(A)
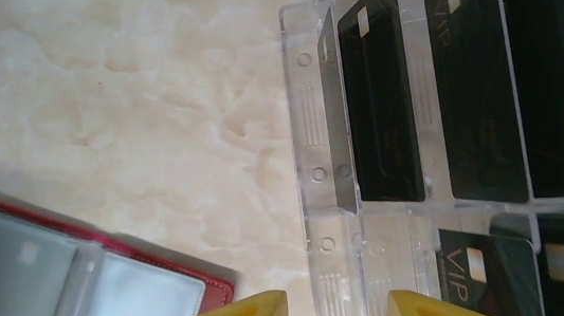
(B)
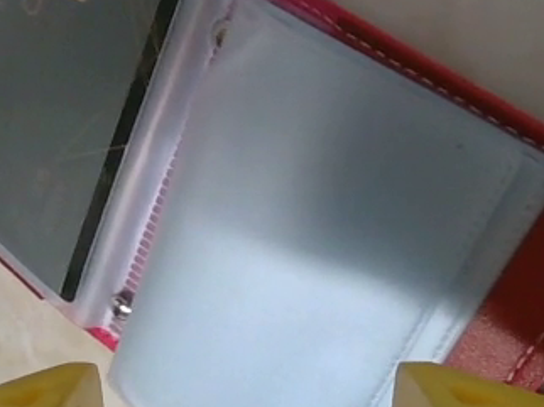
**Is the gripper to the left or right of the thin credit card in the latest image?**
Right

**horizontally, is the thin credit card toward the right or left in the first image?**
Right

